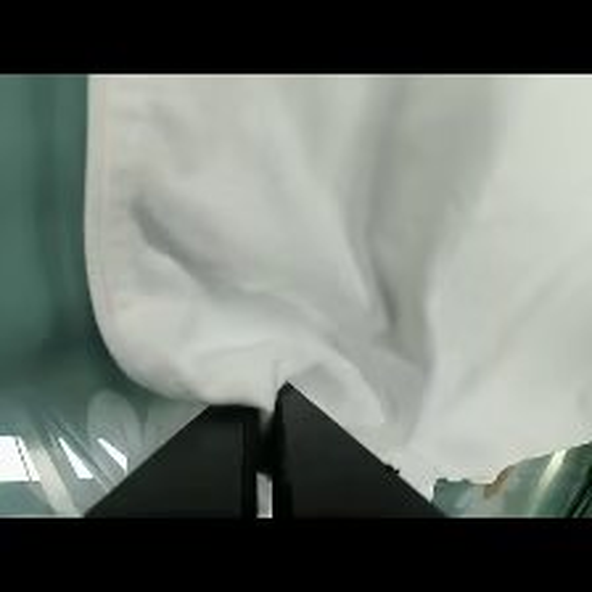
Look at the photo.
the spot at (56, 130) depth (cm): 12.0
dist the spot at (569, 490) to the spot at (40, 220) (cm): 59.5
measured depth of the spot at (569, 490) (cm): 59.0
